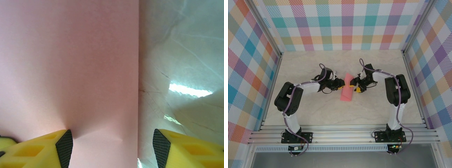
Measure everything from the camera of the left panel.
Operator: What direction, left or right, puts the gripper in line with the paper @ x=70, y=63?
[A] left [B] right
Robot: A
